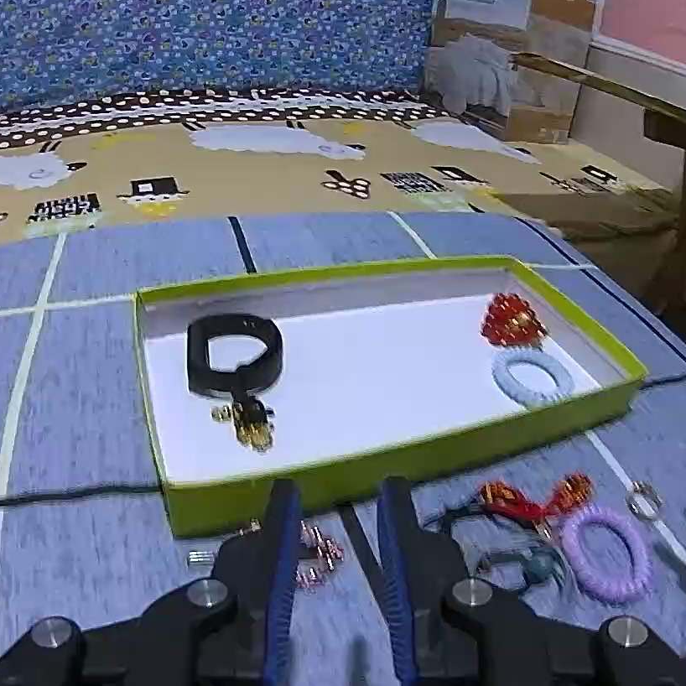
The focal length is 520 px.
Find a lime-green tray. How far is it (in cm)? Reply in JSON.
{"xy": [206, 503], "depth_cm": 18.8}
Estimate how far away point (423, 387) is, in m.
0.290
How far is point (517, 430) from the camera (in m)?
0.241
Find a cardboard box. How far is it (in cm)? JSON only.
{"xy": [495, 7], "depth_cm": 109.4}
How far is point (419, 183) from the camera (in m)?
0.823
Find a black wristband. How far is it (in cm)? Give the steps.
Location: (262, 371)
Endpoints: (187, 356), (282, 356)
Span in the image = 282 − 187 = 95 px
Physical span ≈ 5.0 cm
Depth = focal length × physical span / span in the image = 520 × 5.0 / 95 = 27.4 cm
